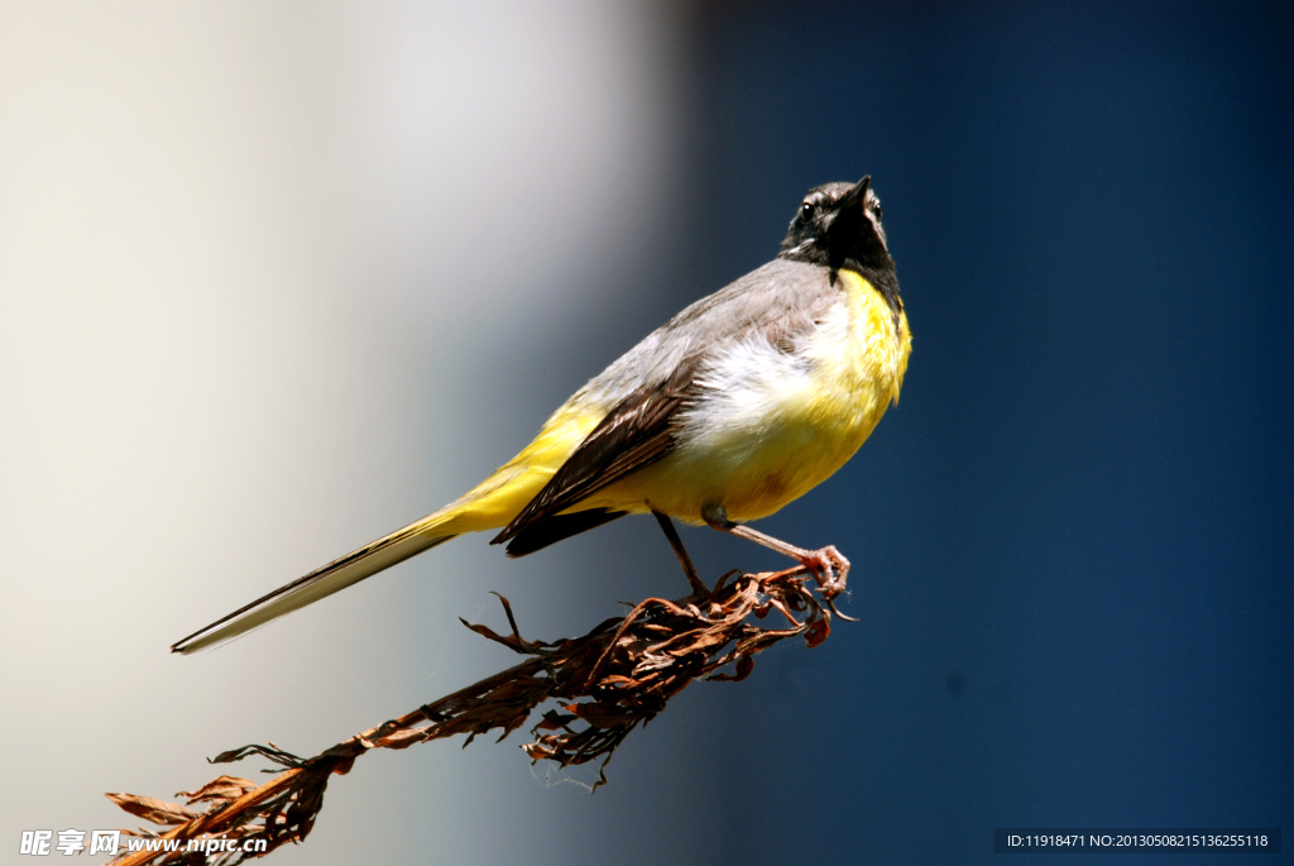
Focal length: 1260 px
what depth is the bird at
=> About 26.1 cm.
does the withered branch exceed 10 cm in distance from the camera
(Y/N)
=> Y.
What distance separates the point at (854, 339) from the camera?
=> About 26.9 cm.
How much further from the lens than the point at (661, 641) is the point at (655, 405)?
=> About 4.4 cm.
